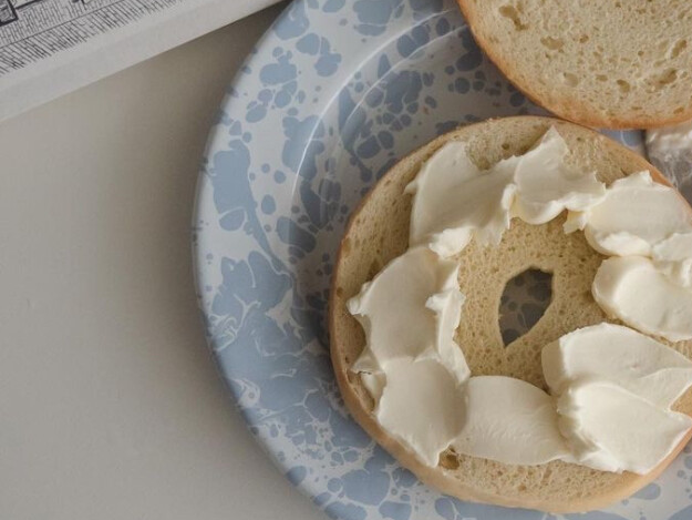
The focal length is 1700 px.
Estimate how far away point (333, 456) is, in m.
0.477
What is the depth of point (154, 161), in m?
0.498
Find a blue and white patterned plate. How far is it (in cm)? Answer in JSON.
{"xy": [426, 85], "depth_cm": 50.5}
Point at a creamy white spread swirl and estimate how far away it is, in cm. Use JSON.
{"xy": [576, 365], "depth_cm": 46.5}
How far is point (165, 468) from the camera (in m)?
0.489
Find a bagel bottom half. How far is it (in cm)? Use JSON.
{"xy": [482, 313], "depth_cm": 47.7}
